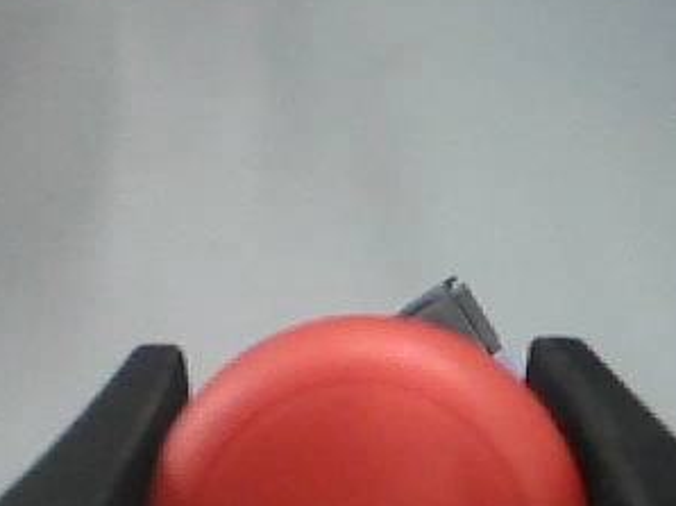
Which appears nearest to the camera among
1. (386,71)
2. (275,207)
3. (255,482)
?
(255,482)

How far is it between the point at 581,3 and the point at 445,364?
1457mm

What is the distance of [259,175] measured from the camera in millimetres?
1349

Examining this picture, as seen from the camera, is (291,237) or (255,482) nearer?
(255,482)

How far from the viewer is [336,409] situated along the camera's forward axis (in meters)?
0.104

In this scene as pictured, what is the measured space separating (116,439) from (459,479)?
0.031m

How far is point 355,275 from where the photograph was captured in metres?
1.272

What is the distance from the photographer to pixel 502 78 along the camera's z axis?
1.419 metres

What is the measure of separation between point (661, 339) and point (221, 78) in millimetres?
631

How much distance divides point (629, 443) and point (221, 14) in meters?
1.450

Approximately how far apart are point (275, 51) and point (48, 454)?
4.535 ft

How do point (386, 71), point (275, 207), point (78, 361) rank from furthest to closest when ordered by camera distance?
point (386, 71), point (275, 207), point (78, 361)

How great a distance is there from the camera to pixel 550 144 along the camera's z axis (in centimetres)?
136.0

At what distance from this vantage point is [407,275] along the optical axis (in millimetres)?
1270

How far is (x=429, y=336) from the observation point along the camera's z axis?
0.109m

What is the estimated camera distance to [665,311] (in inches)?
48.56

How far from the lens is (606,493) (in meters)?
0.096

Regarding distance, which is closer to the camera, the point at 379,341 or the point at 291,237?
the point at 379,341

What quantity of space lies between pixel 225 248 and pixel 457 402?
3.939 ft

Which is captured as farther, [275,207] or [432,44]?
[432,44]

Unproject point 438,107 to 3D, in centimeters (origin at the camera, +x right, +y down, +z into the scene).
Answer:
(12.8, -18.3, 139.7)

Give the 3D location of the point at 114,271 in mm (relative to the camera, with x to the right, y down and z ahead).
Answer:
(-253, 20, 1285)

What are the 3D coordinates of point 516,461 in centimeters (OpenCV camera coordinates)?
(1.6, 1.8, 10.2)
